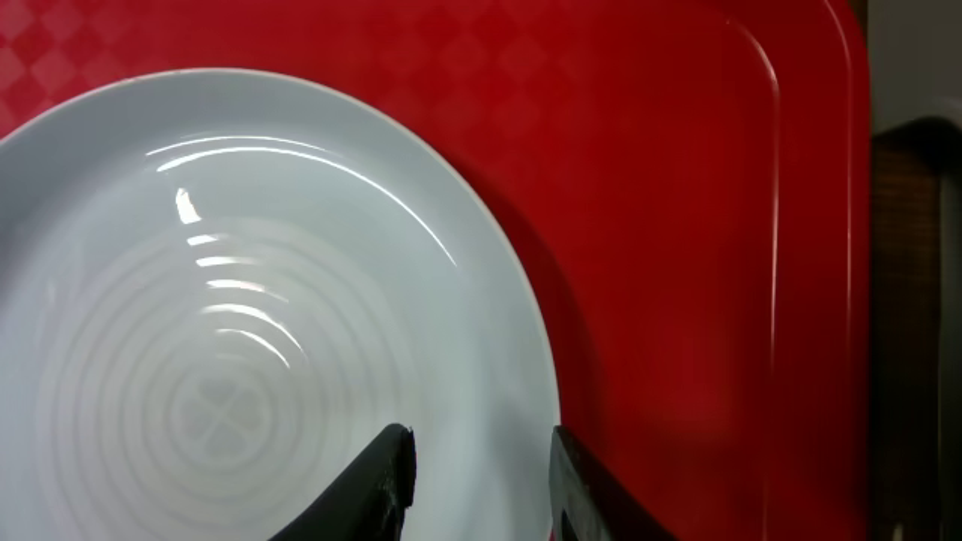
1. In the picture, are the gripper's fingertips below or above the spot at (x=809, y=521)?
above
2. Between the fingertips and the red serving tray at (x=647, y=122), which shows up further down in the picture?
the fingertips
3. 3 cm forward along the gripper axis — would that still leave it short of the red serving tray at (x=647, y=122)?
yes
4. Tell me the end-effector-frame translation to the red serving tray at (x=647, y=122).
right 2.0 in, up 2.0 in and forward 3.1 in
